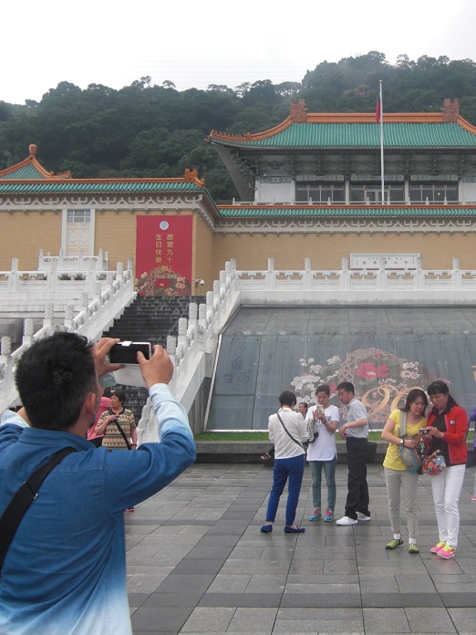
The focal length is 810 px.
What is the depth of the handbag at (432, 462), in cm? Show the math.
Opposite edges: (437, 450), (437, 474)
Real size ≈ 23.2 cm
Size in pixels = 474 - 450 = 24 px
Distance = focal length * real size / size in pixels = 810 * 23.2 / 24 = 783.0 cm
